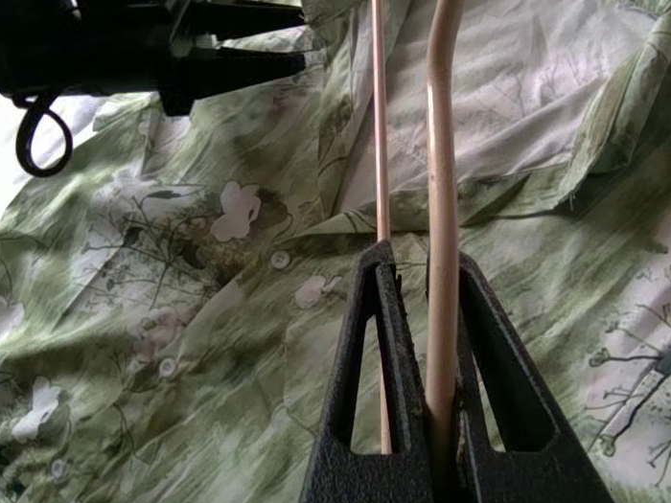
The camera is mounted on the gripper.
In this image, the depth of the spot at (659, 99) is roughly 12.3 inches.
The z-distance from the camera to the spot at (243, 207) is 17.3 inches.
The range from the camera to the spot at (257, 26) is 17.3 inches.
